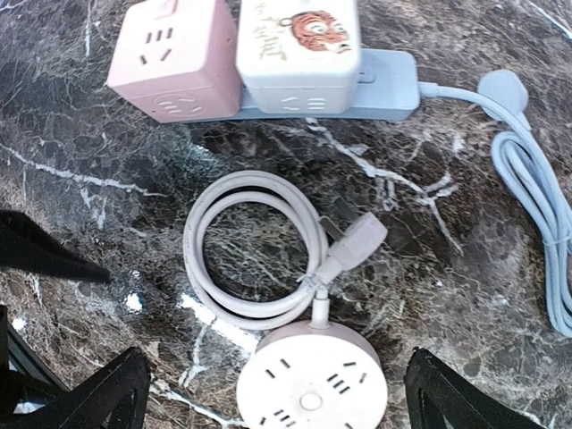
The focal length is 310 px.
Turn the image a quarter turn counterclockwise. Which of the pink cube near column 174, row 57 or the loose plug near column 358, row 246 would then be further right?
Answer:
the loose plug
Picture a shutter sliding down over the image from the top. Which gets covered first: the round pink socket hub near column 312, row 389 or the loose plug near column 358, row 246?
Answer:
the loose plug
Suppose the robot is aiming for the loose plug near column 358, row 246 but is positioned above the pink cube near column 174, row 57 by mistake. To fix this, should it move right or left?
Answer:
right
For the pink cube near column 174, row 57 to switch to the other side of the gripper, must it move right or left in the camera's view?
Answer:
right
Turning the photo 90 degrees so its left edge becomes the bottom, would the loose plug near column 358, row 246 be above or below the gripper?
Answer:
above
